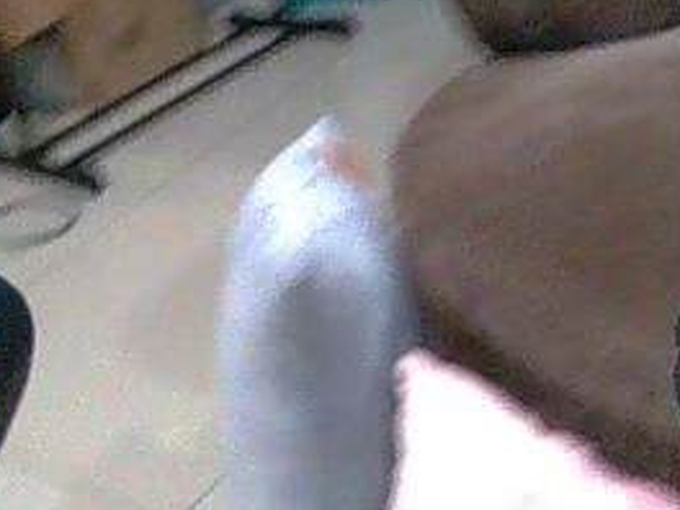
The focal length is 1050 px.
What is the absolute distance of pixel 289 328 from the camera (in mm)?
677

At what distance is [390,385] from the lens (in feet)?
2.324

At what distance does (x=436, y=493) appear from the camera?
584mm

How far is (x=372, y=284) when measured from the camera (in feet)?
2.315

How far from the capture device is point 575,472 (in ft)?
1.754

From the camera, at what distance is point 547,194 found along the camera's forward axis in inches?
25.03

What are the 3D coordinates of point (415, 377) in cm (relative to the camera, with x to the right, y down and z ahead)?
(4.5, 7.4, 63.5)

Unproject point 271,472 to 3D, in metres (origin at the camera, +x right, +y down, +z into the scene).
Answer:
(-0.049, 0.157, 0.753)

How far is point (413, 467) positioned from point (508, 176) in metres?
0.194

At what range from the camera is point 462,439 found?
1.925ft

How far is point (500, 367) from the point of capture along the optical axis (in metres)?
0.612

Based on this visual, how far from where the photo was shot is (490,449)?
56.9 cm

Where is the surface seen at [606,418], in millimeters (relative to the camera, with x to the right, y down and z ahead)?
(136, 84, 548)
